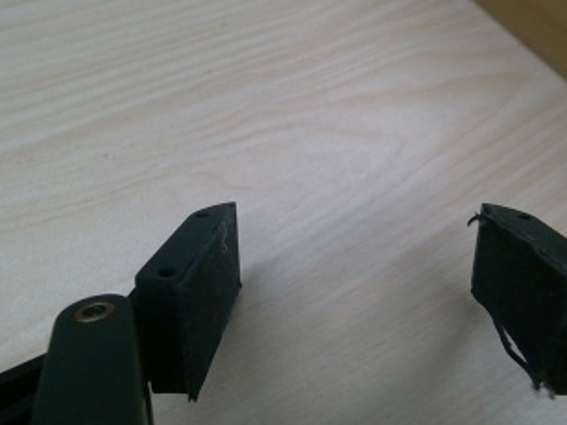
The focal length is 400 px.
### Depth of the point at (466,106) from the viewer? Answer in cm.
13.6 cm.

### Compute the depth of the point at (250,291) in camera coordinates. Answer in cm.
10.9 cm.

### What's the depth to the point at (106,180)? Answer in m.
0.129 m.

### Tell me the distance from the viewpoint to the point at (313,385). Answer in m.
0.096 m.

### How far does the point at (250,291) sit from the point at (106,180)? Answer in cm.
5.9 cm.

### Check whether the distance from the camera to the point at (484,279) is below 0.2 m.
Yep.

